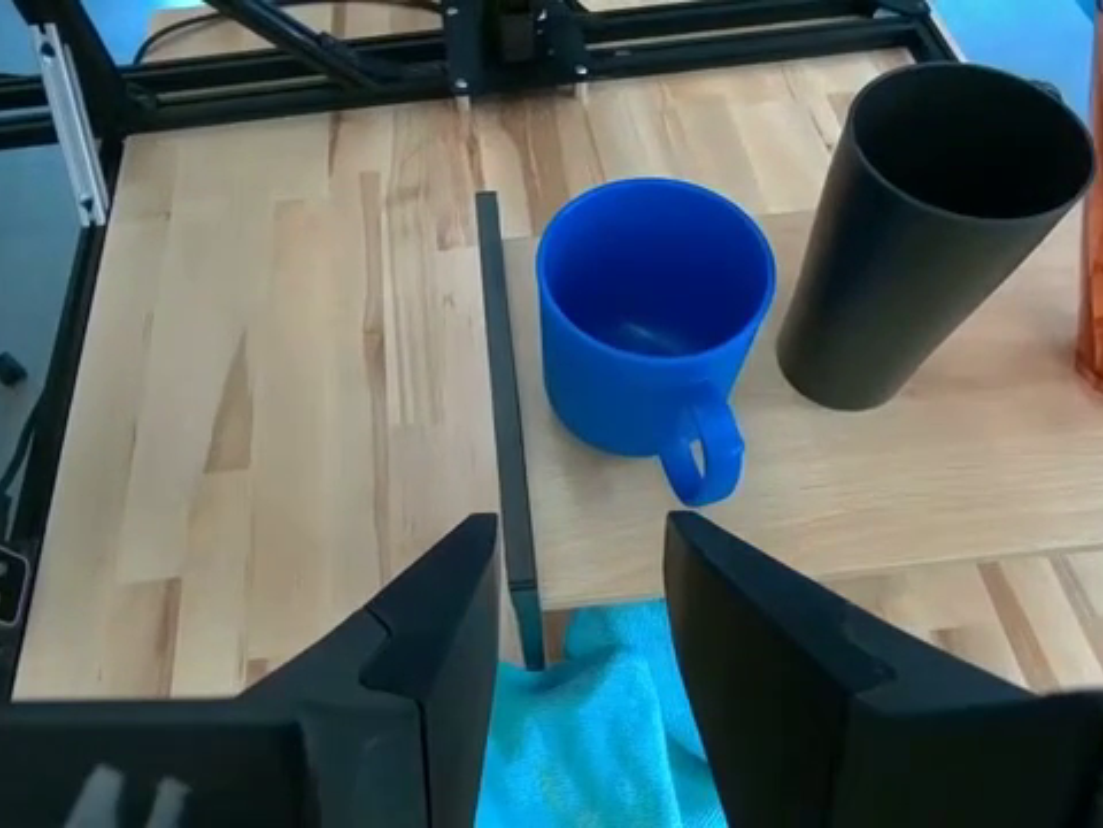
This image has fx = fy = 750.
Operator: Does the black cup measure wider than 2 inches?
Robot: Yes.
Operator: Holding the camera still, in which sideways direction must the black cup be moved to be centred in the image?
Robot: left
